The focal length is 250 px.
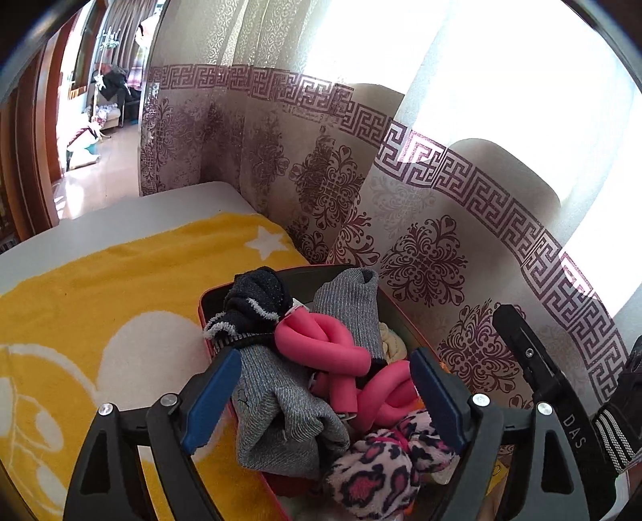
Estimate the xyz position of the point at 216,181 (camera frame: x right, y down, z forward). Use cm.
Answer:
(-23.7, -22.0, 46.8)

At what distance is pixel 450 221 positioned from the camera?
0.26 meters

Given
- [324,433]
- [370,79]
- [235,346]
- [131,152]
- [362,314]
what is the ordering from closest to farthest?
1. [324,433]
2. [235,346]
3. [362,314]
4. [370,79]
5. [131,152]

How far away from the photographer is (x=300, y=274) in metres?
0.25

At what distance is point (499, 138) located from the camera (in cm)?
17.6

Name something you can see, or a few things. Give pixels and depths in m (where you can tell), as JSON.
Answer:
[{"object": "container", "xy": [209, 299], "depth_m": 0.188}, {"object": "yellow star-patterned blanket", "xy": [100, 304]}, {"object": "dark navy sock", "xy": [257, 299], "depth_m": 0.160}, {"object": "grey knit sock", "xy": [277, 405], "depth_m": 0.103}]

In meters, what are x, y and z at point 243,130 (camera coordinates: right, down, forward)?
(-0.132, -0.246, 0.330)

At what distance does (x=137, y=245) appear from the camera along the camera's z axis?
0.27 meters

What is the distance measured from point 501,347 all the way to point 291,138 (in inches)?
14.55

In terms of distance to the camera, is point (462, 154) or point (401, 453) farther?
point (462, 154)

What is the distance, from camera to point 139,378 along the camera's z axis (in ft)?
0.54

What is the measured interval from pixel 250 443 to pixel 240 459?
0.01 m

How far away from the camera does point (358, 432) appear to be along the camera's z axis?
13.0 centimetres

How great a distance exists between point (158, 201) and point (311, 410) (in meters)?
0.44

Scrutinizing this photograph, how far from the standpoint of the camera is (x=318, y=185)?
14.33 inches

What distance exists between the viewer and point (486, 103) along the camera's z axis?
0.15 meters

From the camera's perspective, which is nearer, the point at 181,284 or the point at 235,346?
the point at 235,346

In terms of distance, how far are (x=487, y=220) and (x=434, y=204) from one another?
0.214ft
